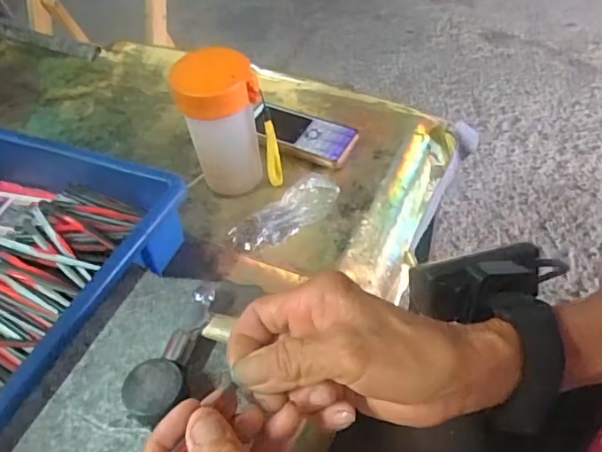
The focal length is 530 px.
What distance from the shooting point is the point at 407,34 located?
5.726 feet

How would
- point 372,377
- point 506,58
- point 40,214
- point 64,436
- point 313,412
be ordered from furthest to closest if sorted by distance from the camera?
1. point 506,58
2. point 40,214
3. point 64,436
4. point 313,412
5. point 372,377

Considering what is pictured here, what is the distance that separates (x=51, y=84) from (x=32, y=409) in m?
0.485

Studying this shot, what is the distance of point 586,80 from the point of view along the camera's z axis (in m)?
1.499

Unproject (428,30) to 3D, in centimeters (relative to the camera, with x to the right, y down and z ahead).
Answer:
(41.8, -64.3, 175.7)

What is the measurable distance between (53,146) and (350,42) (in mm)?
1368

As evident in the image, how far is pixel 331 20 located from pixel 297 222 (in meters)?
1.503

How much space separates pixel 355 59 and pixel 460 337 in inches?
60.20

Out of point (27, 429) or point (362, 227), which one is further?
point (362, 227)

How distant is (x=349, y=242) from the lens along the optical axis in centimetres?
49.4

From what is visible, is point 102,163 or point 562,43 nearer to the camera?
point 102,163

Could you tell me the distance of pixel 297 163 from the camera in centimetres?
56.8

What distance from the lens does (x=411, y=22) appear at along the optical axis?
1.795 metres

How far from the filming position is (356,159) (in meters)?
0.564

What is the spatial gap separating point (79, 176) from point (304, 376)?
0.354m

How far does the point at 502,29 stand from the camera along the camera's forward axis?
5.592 feet

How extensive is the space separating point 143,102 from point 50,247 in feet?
0.914

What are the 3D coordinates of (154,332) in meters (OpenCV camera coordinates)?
(-0.105, 0.076, 0.378)

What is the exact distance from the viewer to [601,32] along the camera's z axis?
1.634 m

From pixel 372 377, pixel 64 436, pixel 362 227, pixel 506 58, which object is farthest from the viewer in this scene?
pixel 506 58

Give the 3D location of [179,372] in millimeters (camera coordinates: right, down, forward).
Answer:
(-78, 94, 339)

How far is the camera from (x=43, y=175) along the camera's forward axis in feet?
1.740

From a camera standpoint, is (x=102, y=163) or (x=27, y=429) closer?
(x=27, y=429)
